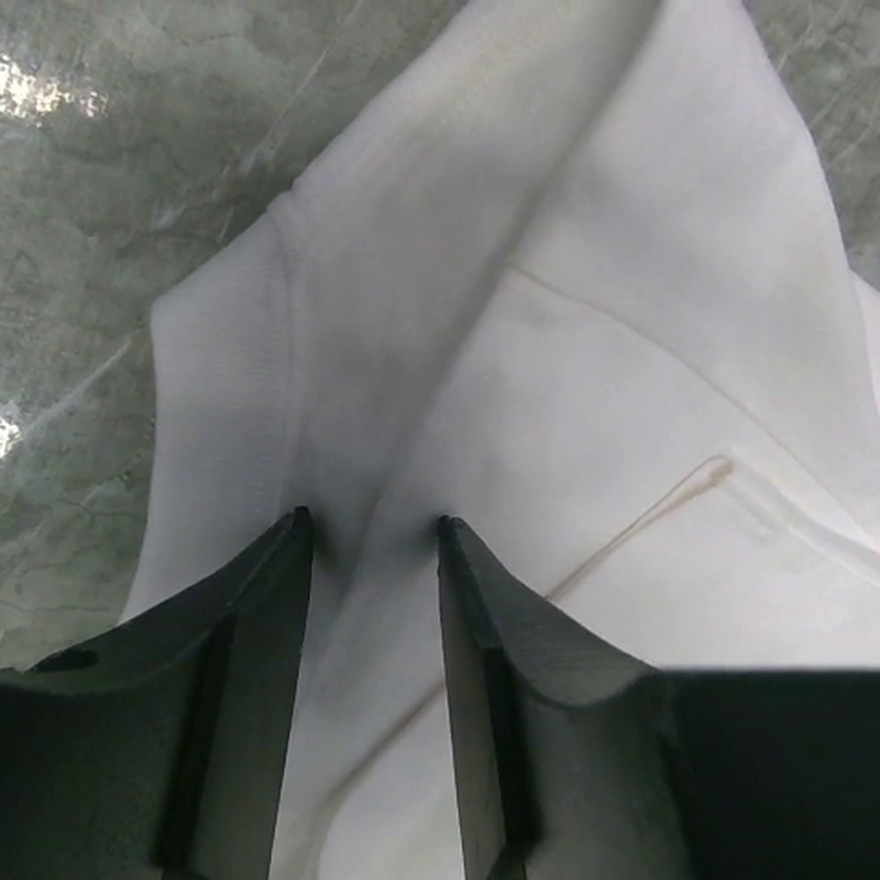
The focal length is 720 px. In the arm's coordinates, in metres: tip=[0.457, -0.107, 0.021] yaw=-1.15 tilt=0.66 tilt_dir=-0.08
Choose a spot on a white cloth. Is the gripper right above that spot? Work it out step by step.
White cloth: pixel (556, 310)
Where the gripper would land: (370, 527)
Offset right in the picture ≈ 0.038 m
Offset up in the picture ≈ 0.044 m
Picture right, in the arm's axes = (cos(yaw), sin(yaw)) = (cos(-1.15), sin(-1.15)) = (0.408, -0.913)
Picture up, in the arm's axes = (-sin(yaw), cos(yaw)) = (0.913, 0.408)
Move = offset right × picture right + offset up × picture up = 0.038 × (0.408, -0.913) + 0.044 × (0.913, 0.408) = (0.056, -0.017) m
Goal = tip + move = (0.457, -0.107) + (0.056, -0.017) = (0.513, -0.124) m
Length of the move = √(0.056² + (-0.017)²) = 0.059 m
Lined up (within 0.02 m)? 0.059 ≥ 0.02, so no
